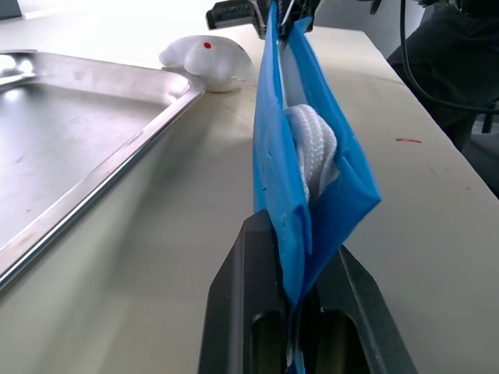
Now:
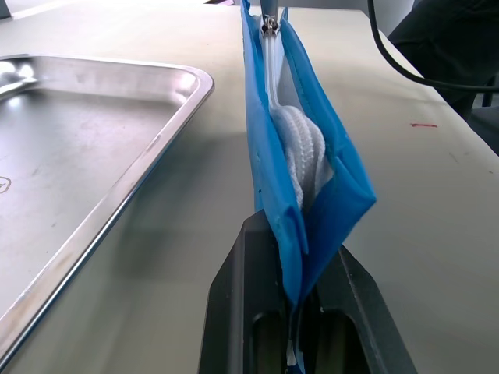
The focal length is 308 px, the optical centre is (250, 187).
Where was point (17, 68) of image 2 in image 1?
[17, 63]
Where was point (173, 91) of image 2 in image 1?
[166, 93]
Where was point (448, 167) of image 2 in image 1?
[427, 180]
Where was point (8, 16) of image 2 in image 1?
[19, 16]
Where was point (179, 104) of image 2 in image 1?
[169, 105]
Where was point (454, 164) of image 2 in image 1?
[433, 178]
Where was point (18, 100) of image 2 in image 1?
[15, 92]
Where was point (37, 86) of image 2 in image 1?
[35, 80]
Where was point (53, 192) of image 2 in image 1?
[34, 179]
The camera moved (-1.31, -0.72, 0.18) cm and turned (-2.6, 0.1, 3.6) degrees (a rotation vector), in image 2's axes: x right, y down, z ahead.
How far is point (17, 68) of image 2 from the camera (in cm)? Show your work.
Same point in image 1: (17, 63)
Lens distortion: too large to triangulate
Estimated depth ≈ 27.3 cm
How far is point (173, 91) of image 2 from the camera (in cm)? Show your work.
Same point in image 1: (166, 93)
Lens distortion: small
Corrected for the turn = (166, 93) rotated by (2.6, -0.1, -3.6) degrees = (158, 83)
Parallax in x = 158 - 173 = -15 px
Pixels from centre = 158 - 250 = -92 px
Depth = (focal length × move right - pixels from centre × move ahead) / parallax = (308 × (-1.31) - (-92) × 0.18) / (-15) = (-403.48 - (-16.56)) / (-15) = -386.92 / (-15) = 25.8 cm
